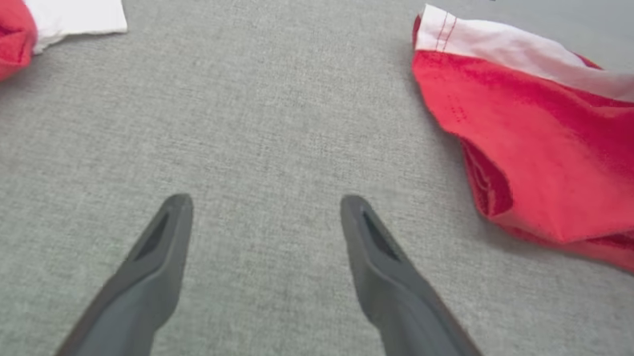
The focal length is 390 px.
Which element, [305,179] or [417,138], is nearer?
[305,179]

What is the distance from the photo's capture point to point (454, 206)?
0.17 meters

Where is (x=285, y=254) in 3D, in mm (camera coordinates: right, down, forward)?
(-11, 28, 140)

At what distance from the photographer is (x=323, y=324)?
0.13 m

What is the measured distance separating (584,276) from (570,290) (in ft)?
0.04

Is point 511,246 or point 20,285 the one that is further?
point 511,246

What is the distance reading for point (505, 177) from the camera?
0.561ft

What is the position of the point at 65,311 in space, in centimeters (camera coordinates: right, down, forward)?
(-7.7, 4.1, 11.3)

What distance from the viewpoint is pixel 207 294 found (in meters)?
0.12

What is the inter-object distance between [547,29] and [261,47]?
0.26m

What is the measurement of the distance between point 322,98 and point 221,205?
82 millimetres

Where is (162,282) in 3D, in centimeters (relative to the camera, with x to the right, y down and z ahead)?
(-3.5, 2.4, 8.5)

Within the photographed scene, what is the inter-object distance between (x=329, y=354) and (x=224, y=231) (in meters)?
0.06

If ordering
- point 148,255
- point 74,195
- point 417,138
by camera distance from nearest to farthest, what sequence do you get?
point 148,255
point 74,195
point 417,138

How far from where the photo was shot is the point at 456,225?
0.17 m

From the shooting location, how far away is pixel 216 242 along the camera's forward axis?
13.7cm

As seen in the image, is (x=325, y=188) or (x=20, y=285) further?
(x=325, y=188)

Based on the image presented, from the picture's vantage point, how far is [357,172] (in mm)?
172

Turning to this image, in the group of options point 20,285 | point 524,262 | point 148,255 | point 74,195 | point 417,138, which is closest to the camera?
point 148,255

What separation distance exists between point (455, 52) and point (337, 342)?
17.2 cm

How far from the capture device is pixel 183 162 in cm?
15.5

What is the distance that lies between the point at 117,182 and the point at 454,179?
14.3cm

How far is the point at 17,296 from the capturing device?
11.2cm
